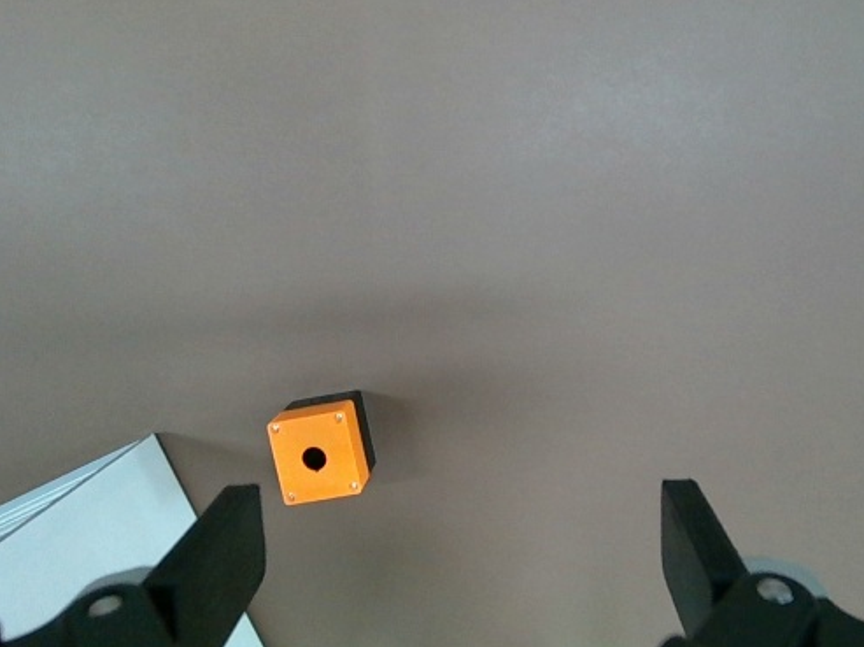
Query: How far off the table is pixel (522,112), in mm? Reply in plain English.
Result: Pixel (522,112) is 0 millimeters above the table.
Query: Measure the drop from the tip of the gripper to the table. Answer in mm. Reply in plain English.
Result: The fingertips are 483 millimeters off the table.
